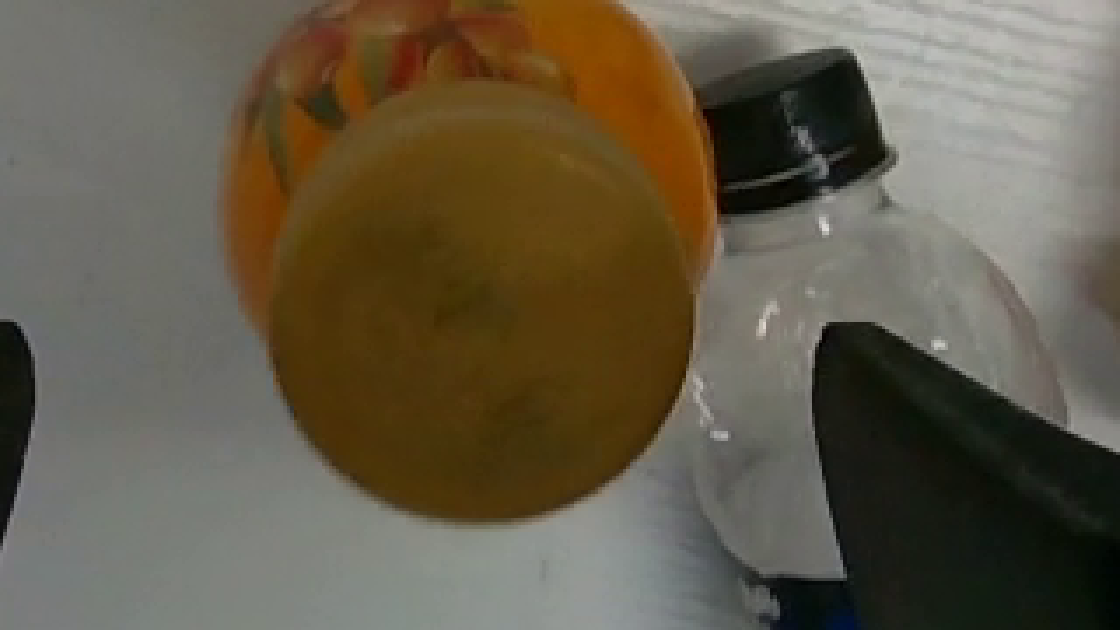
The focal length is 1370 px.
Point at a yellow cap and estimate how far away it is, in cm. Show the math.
Location: (481, 313)
Edges: (483, 85), (483, 519)
Size in pixels = 519 - 85 = 434 px
Real size ≈ 3.8 cm
Depth = focal length × real size / size in pixels = 1370 × 3.8 / 434 = 12.0 cm
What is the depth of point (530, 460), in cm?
11.8
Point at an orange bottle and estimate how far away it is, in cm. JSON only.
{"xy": [467, 180], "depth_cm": 11.4}
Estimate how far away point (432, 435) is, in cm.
11.7
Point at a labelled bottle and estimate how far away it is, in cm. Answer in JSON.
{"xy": [824, 250], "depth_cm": 20.1}
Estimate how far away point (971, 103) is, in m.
0.232
